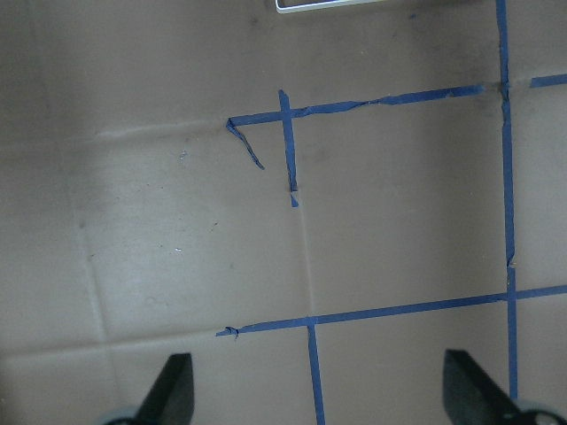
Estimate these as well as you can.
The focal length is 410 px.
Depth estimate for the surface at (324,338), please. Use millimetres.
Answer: 493 mm.
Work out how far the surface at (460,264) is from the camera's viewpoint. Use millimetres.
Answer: 478 mm.
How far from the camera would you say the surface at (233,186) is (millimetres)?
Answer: 460 mm.
